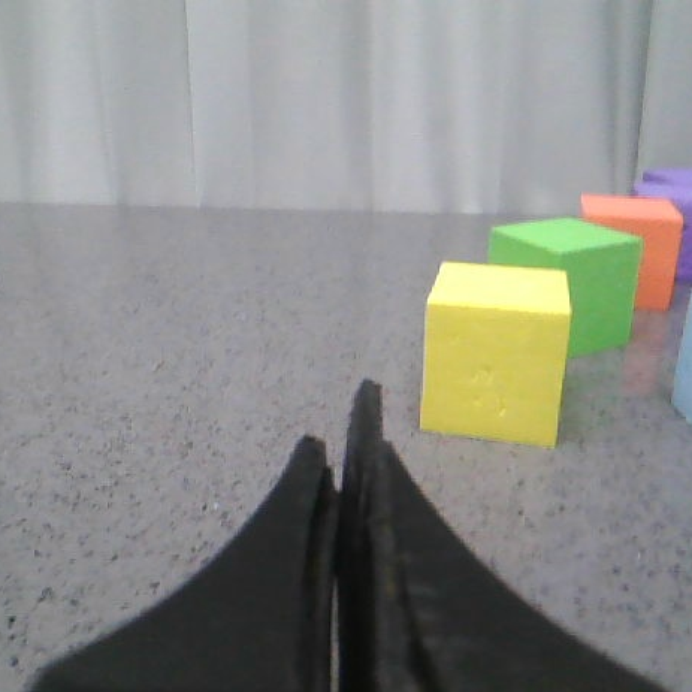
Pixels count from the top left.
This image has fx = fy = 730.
**Question:** The yellow cube at <495, 320>: how wide? Tell me briefly.
**Answer:** Around 58 mm across.

**Question:** Looking at this photo, is the big orange cube at <655, 220> or the yellow cube at <495, 320> farther from where the picture was taken? Tell me briefly.
**Answer:** I think the big orange cube.

**Question:** Estimate the actual length of the yellow cube at <495, 320>. Tell me briefly.
**Answer:** Roughly 82 mm at its longest.

